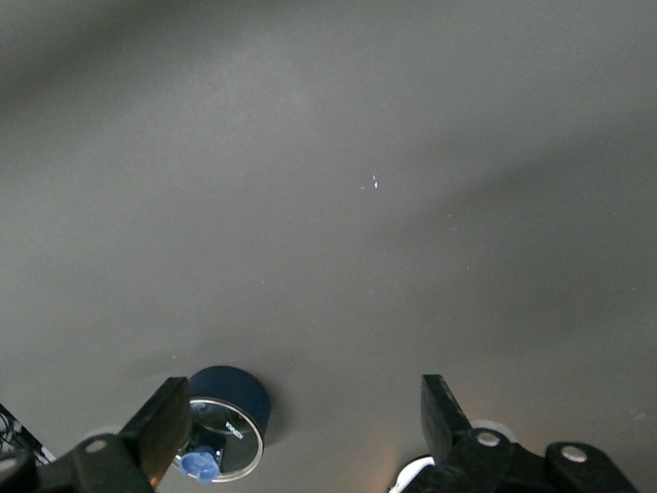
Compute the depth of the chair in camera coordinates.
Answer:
No chair in view, so I can't say.
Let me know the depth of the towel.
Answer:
This photo doesn't show any towel.
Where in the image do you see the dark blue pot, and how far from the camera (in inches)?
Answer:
228,421, 23.9 inches
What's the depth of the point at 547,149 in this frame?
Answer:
20.1 inches
